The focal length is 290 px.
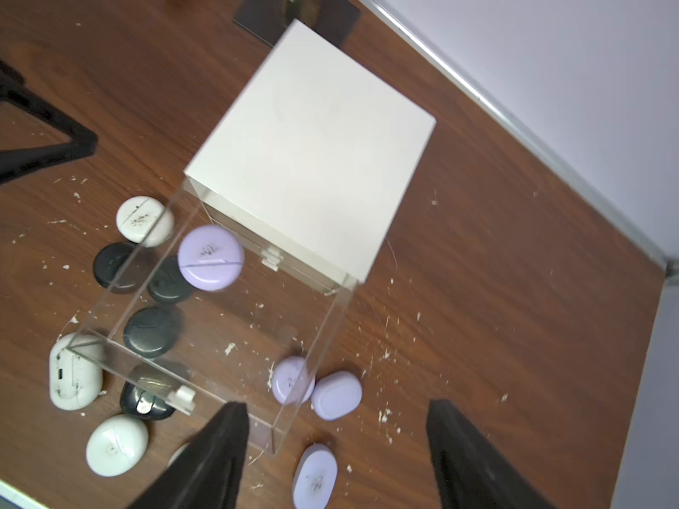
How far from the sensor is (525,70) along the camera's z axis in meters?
0.443

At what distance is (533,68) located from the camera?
1.431 ft

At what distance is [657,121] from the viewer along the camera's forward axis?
1.349 feet

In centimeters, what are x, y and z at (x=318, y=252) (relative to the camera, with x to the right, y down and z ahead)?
(-1.7, -0.2, 23.3)

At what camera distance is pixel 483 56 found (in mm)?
456

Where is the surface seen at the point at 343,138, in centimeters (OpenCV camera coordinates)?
(0.3, -9.9, 26.2)

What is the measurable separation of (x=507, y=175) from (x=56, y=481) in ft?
2.316

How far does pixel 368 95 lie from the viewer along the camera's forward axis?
0.279m

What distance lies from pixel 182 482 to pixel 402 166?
26.5cm

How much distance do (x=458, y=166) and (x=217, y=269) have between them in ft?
1.396

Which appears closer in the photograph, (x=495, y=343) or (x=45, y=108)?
(x=45, y=108)

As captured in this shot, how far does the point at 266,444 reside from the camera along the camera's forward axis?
1.030ft

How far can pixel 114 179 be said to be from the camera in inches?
13.12

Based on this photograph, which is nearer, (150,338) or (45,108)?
(45,108)

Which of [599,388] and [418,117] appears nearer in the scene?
[418,117]

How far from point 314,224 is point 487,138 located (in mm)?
436

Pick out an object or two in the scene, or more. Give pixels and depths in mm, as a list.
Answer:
- pulled-out top drawer [324, 339]: 355 mm
- white cabinet [311, 146]: 251 mm

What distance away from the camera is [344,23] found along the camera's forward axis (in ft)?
1.598
